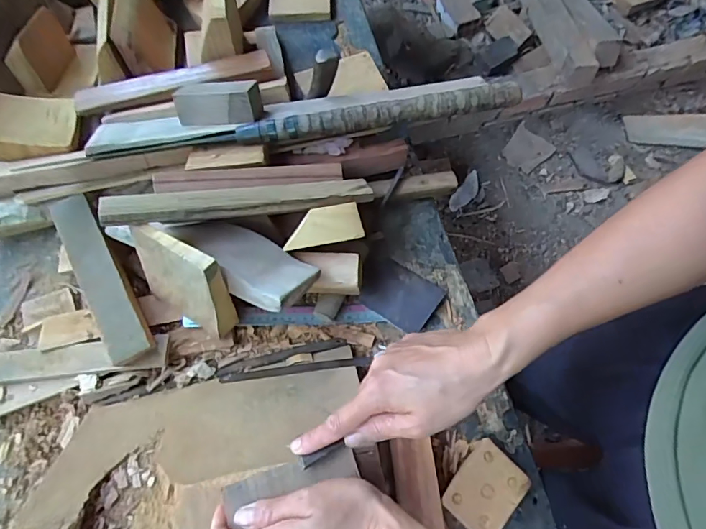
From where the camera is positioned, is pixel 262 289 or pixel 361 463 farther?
pixel 262 289

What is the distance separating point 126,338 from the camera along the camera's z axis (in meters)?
0.548

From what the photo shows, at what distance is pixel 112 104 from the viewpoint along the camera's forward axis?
0.683 meters

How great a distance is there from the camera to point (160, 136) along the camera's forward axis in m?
0.621

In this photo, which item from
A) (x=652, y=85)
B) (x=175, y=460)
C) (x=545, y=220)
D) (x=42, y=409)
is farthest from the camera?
(x=652, y=85)

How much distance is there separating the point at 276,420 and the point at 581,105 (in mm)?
1576

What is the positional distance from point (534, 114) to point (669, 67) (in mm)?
485

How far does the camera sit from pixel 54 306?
627mm

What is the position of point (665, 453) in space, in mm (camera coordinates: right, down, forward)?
(203, 123, 301)

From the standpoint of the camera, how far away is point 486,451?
1.723 ft

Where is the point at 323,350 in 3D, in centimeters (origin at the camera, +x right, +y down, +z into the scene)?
(-3.9, 11.1, 59.8)

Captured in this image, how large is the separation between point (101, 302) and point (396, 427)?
41.5cm

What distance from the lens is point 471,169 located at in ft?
4.890

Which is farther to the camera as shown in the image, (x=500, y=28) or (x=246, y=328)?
(x=500, y=28)

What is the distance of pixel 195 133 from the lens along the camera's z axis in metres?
0.623

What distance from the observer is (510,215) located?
1433 mm

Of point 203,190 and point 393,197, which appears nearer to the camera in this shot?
point 203,190

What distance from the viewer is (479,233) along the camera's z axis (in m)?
1.399

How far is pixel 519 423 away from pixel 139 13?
864 mm

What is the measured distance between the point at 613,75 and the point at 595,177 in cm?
35.2

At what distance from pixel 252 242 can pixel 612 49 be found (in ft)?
4.650

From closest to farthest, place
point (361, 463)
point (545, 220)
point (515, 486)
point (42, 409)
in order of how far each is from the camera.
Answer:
point (361, 463)
point (515, 486)
point (42, 409)
point (545, 220)

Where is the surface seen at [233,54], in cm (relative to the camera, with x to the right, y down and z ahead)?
(-18.6, -32.6, 71.8)
